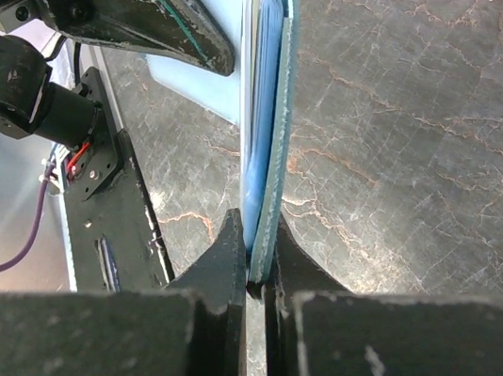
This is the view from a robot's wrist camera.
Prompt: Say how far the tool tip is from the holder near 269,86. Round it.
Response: About 0.07 meters from the holder near 269,86.

